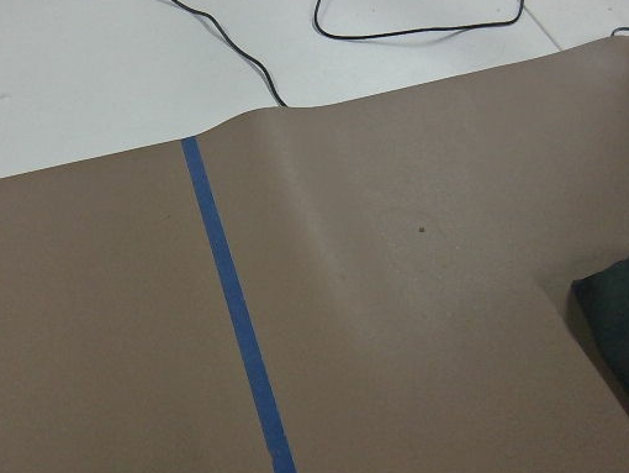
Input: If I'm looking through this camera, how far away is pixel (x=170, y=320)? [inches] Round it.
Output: 12 inches.
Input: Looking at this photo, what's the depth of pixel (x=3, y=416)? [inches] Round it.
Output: 11 inches.
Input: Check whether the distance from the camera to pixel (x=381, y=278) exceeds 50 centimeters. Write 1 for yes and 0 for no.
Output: 0
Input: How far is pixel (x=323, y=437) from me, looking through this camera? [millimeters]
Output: 285 millimeters.
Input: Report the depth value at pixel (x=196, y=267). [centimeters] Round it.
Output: 33 centimeters.
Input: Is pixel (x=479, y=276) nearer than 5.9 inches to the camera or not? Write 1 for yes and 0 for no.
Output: 0
